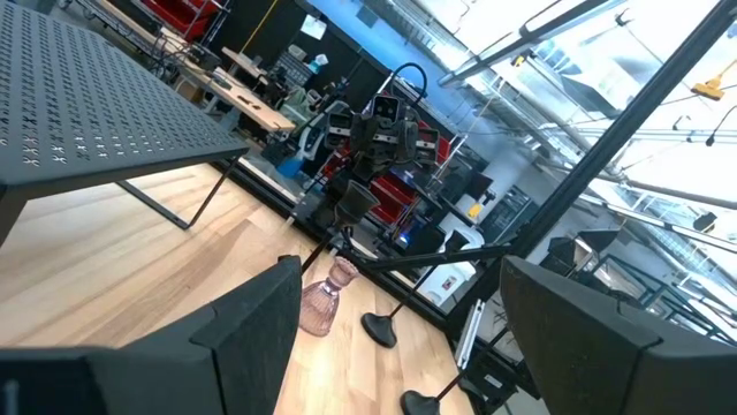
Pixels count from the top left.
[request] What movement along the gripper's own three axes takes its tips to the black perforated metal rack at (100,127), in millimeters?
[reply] left 193 mm, up 24 mm and forward 155 mm
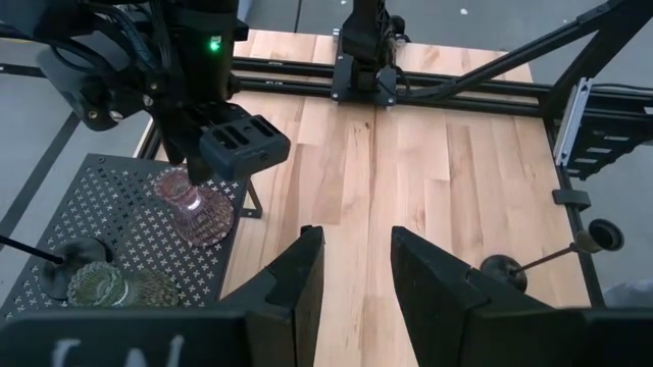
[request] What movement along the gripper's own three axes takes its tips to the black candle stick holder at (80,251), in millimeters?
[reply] left 282 mm, down 132 mm and forward 213 mm
